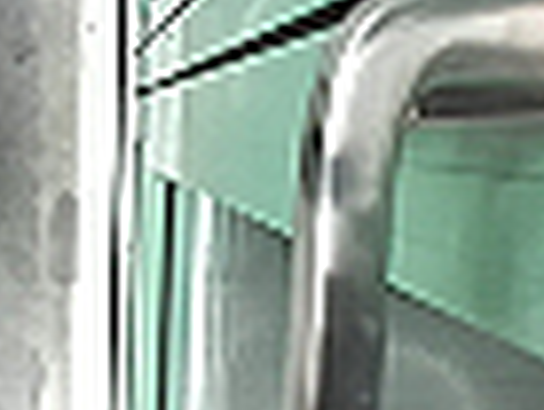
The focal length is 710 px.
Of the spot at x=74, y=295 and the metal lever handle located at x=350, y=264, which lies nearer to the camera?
The metal lever handle located at x=350, y=264
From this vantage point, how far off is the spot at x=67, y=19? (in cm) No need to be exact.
110 cm
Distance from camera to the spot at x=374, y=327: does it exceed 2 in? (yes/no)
Yes
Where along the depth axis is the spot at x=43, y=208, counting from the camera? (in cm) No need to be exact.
113 cm
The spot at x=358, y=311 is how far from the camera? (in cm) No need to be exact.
12 cm
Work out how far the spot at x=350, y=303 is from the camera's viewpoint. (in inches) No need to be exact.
5 in
